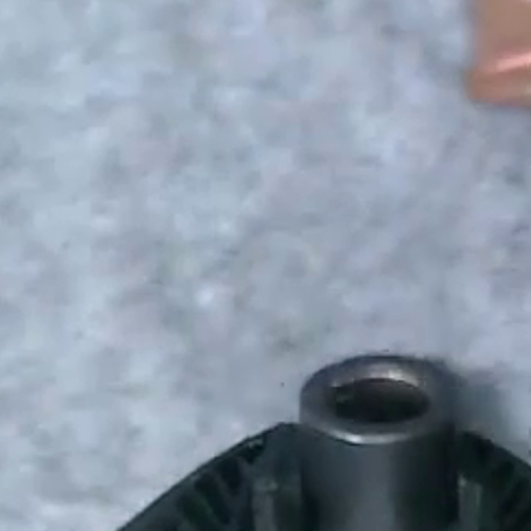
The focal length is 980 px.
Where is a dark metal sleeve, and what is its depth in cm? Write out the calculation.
Pixel: (376, 411)
Opposite edges: (308, 519), (452, 514)
Apparent span = √((452 − 308)² + (519 − 514)²) = 144 px
True span ≈ 1.6 cm
Distance = focal length × true span / apparent span = 980 × 1.6 / 144 = 10.9 cm
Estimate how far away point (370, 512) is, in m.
0.108
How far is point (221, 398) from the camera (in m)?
0.118
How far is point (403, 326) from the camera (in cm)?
11.4
